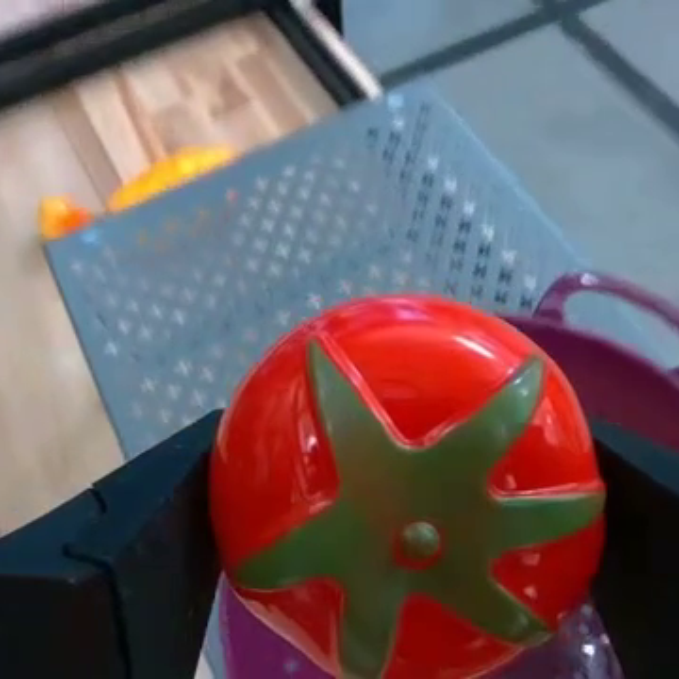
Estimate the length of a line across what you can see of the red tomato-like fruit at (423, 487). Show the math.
True size ≈ 5.2 cm
Opposite edges: (212, 487), (602, 487)
Size in the image = 602 − 212 = 390 px
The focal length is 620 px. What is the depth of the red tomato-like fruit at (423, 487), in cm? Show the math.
Depth = focal length × true size ÷ size in the image = 620 × 5.2 ÷ 390 = 8.3 cm
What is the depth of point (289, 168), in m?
0.31
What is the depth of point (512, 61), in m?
1.72
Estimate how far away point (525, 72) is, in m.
1.70
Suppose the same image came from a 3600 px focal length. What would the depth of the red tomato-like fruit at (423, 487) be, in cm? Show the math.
Depth = focal length × true size ÷ size in the image = 3600 × 5.2 ÷ 390 = 48.0 cm
